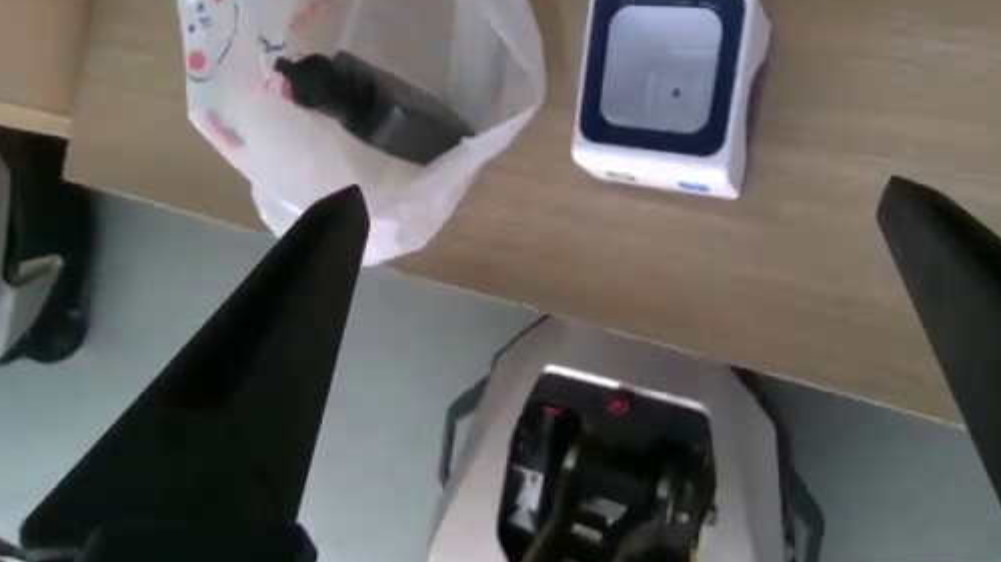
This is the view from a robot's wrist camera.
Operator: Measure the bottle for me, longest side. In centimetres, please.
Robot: 11 cm.
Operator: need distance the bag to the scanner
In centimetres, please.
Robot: 27 cm.
